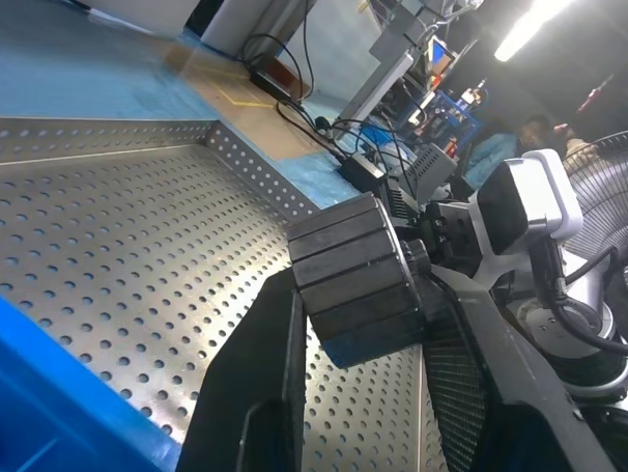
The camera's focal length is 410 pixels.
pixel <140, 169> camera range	386 mm
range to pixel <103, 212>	308 mm
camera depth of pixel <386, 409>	350 mm
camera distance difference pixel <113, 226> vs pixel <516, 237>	105 mm
